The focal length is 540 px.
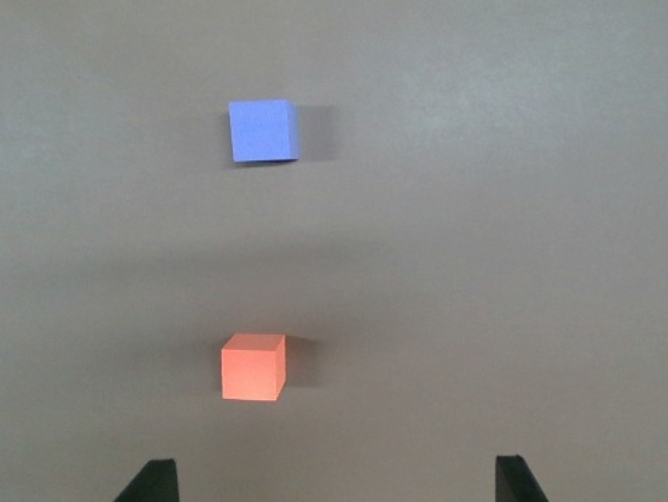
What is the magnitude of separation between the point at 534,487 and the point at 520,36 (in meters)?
0.556

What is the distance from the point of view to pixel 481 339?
2.103 ft

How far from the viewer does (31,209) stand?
26.28 inches

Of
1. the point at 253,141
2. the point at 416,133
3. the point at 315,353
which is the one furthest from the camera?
the point at 315,353

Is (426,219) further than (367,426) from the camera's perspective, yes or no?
No

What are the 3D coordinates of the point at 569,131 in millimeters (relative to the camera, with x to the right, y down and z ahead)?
(263, -133, 586)

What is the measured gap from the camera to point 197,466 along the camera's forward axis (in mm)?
712

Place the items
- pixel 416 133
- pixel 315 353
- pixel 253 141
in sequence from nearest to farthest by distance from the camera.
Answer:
pixel 253 141
pixel 416 133
pixel 315 353

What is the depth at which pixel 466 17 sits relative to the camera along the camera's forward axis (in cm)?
57.6

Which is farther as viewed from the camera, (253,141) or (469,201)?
(469,201)

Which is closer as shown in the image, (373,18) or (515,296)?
(373,18)

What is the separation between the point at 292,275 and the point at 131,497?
523mm

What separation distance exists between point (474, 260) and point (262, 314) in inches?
10.35

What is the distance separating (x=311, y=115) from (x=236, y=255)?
0.187 meters

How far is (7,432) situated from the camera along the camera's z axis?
730mm

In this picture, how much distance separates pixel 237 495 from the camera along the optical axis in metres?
0.715

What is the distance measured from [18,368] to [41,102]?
1.097ft

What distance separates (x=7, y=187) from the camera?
665mm

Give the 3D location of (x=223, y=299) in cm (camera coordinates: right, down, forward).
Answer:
(-13.3, 5.9, 66.5)

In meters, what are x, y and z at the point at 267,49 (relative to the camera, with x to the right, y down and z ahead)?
(-0.072, -0.221, 0.605)

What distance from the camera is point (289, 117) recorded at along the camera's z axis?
0.562 meters

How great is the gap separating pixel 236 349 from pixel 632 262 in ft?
1.534

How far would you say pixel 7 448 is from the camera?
73.5 centimetres
